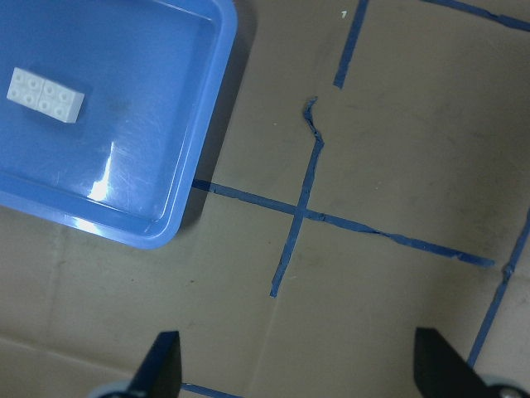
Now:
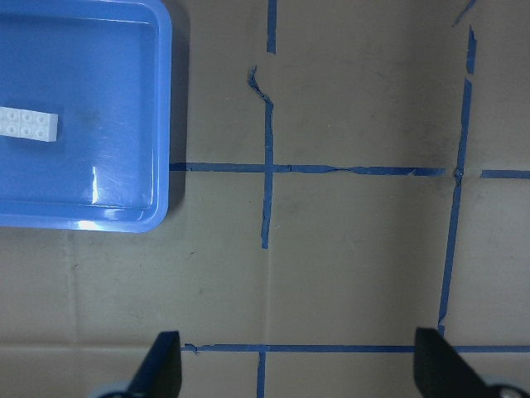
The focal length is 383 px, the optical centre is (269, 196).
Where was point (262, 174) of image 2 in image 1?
[291, 216]
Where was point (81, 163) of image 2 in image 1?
[96, 154]
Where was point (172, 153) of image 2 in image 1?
[199, 169]
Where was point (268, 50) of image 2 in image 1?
[335, 84]
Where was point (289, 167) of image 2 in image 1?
[322, 217]
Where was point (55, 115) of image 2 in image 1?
[81, 95]
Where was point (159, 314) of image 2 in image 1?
[139, 337]
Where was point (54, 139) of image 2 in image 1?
[73, 121]
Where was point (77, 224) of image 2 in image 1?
[74, 221]
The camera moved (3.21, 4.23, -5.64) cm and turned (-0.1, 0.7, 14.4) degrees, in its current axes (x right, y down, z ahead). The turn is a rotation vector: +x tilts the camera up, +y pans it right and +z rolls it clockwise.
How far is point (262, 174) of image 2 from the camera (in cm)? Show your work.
Same point in image 1: (291, 216)
Lens distortion: small
With the camera's turn undone = (291, 216) rotated by (0.1, -0.7, -14.4) degrees = (291, 210)
Parallax in y = 210 - 174 = 36 px
Pixels from centre = 210 - 196 = 14 px
Depth = (focal length * move down - pixels from centre * move ahead) / parallax = (383 * 4.23 - 14 * (-5.64)) / 36 = (1620.09 - (-78.96)) / 36 = 1699.05 / 36 = 47.2 cm
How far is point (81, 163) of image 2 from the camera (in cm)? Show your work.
Same point in image 1: (96, 154)
Lens distortion: small
With the camera's turn undone = (96, 154) rotated by (0.1, -0.7, -14.4) degrees = (85, 198)
Parallax in y = 198 - 163 = 35 px
Pixels from centre = 198 - 196 = 2 px
Depth = (focal length * move down - pixels from centre * move ahead) / parallax = (383 * 4.23 - 2 * (-5.64)) / 35 = (1620.09 - (-11.28)) / 35 = 1631.37 / 35 = 46.6 cm
